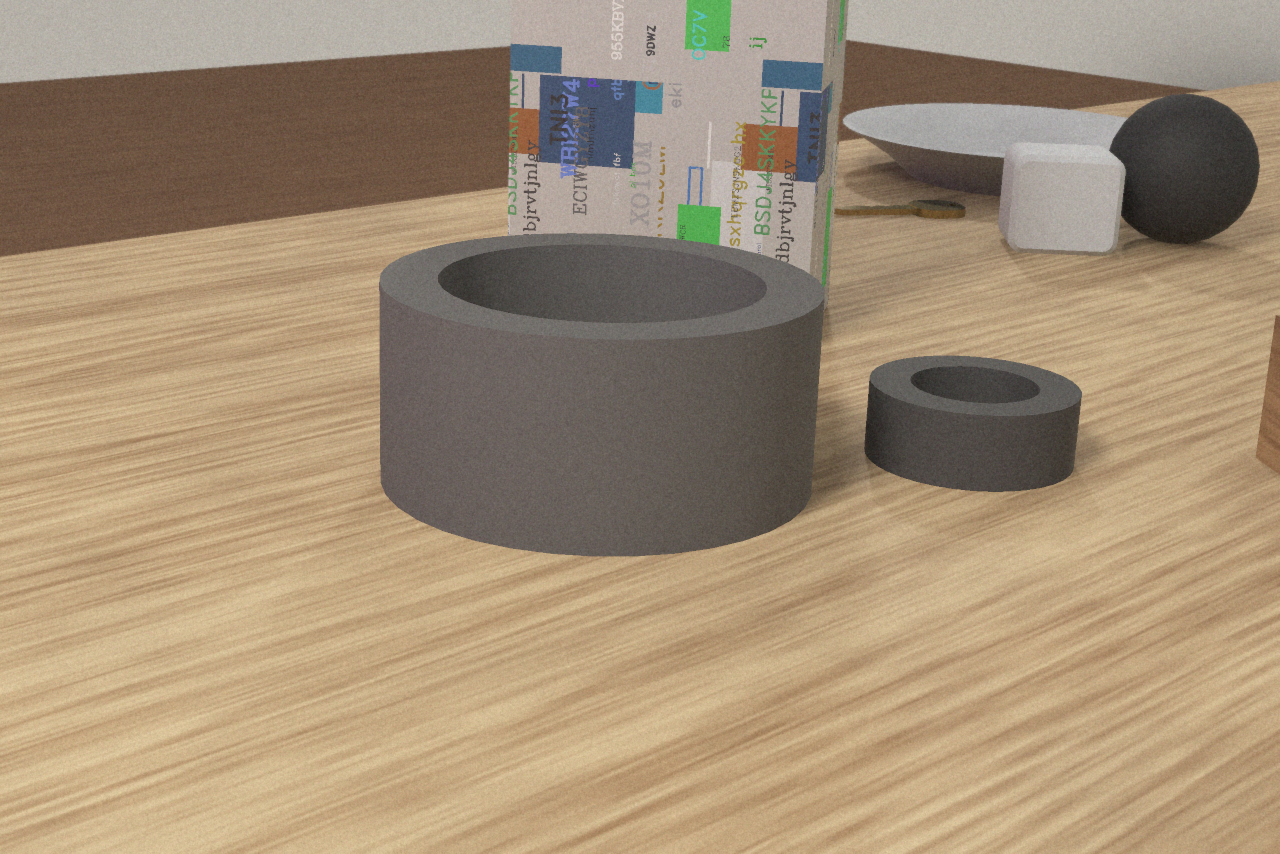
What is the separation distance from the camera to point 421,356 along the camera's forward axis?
41.2 cm

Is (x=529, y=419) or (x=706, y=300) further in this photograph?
(x=706, y=300)

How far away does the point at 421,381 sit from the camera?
0.413 metres

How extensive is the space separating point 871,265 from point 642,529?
0.979 ft

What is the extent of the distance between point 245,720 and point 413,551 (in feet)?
0.273

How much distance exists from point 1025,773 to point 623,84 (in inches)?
11.46

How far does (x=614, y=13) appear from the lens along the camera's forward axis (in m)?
0.550

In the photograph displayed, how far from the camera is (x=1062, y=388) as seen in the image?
47.4 cm

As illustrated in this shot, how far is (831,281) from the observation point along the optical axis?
0.657 meters

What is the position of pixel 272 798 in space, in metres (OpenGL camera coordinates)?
(-0.058, -0.059, -0.304)

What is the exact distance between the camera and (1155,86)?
19.275 feet

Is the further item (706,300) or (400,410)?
(706,300)

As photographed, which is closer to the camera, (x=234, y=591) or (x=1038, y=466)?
(x=234, y=591)

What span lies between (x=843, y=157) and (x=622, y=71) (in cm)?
35.7

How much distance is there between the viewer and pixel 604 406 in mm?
397

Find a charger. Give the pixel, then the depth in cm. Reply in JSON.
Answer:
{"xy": [1061, 199], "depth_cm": 70.3}

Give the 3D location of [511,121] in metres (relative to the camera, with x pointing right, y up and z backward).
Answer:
(-0.038, 0.090, -0.566)

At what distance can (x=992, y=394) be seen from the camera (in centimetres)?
49.1
